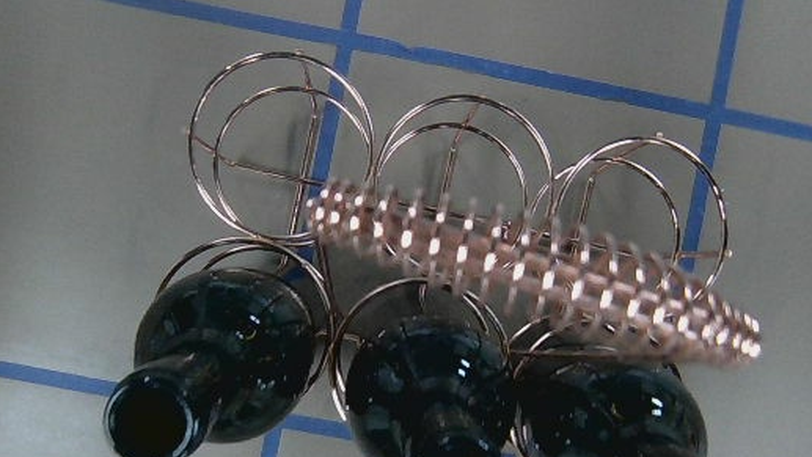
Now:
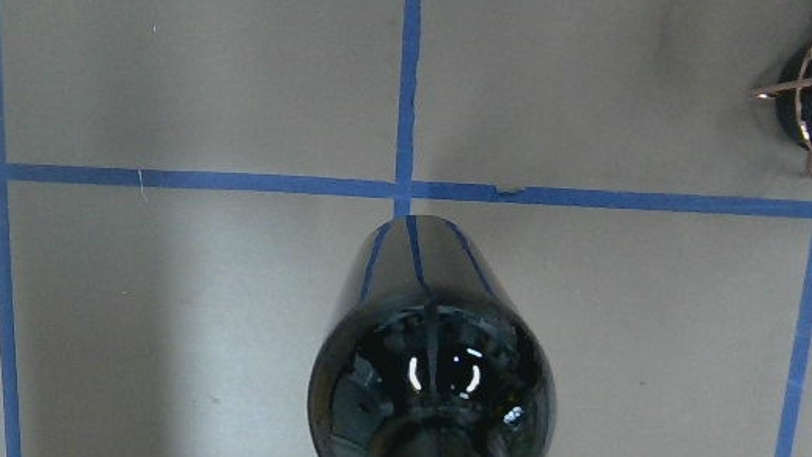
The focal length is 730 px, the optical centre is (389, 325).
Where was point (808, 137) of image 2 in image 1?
hidden
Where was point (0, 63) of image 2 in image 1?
out of view
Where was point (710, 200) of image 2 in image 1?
hidden
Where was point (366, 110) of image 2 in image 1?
out of view
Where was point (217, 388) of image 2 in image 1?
out of view
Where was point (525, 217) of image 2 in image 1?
out of view
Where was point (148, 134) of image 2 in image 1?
out of view
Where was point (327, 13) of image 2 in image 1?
out of view
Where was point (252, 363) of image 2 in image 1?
out of view
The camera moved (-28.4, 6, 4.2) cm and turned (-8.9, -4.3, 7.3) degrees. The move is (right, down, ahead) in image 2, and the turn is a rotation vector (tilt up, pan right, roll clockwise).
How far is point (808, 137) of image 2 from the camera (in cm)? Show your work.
In image 1: hidden, so can't triangulate
Estimated depth ≈ 36.3 cm
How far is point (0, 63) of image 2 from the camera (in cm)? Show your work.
In image 1: out of view, so can't triangulate
Estimated depth ≈ 42.0 cm
